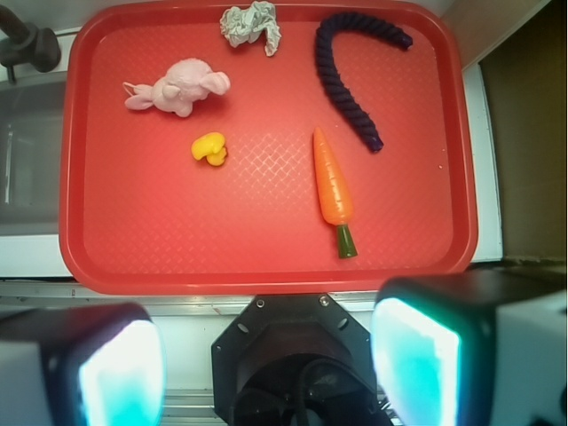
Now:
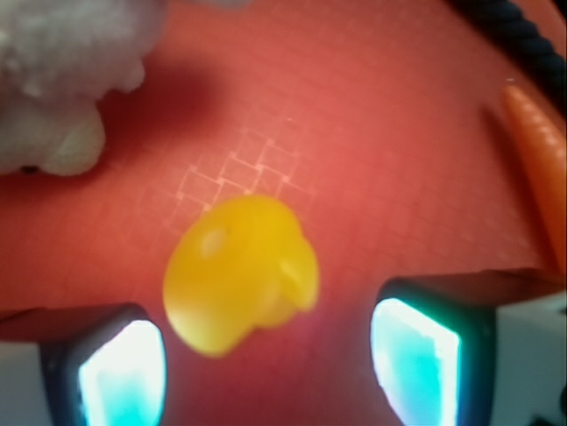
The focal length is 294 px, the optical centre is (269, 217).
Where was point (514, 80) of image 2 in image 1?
[339, 126]
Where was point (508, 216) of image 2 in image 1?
[305, 170]
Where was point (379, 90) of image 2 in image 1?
[275, 117]
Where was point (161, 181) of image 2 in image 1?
[202, 125]
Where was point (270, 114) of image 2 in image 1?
[237, 115]
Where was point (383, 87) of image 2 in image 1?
[277, 117]
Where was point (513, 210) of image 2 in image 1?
[309, 169]
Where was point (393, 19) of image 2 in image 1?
[293, 95]
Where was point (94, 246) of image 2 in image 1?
[181, 135]
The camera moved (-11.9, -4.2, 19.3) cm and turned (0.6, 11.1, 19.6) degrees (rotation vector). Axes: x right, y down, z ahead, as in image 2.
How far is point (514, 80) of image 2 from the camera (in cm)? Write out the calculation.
Same point in image 1: (339, 126)
Lens distortion: too large to triangulate
Depth ≈ 10.7 cm
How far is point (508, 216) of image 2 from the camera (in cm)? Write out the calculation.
Same point in image 1: (305, 170)
Lens distortion: too large to triangulate
Depth ≈ 9.6 cm
